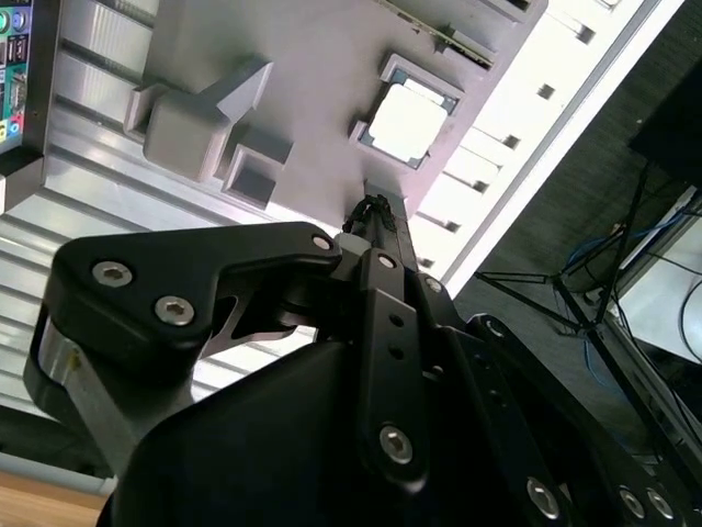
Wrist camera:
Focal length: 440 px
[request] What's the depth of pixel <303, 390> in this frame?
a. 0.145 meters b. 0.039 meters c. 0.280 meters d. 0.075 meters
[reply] d
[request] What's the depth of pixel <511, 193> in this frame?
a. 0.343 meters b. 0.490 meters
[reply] a
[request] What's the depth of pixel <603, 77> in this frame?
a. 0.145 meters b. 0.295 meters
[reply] b
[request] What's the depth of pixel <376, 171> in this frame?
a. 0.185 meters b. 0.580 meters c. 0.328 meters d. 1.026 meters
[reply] c
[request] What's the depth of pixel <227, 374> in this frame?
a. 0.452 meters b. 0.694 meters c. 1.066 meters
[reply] a
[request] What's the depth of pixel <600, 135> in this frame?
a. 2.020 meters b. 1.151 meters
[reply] b
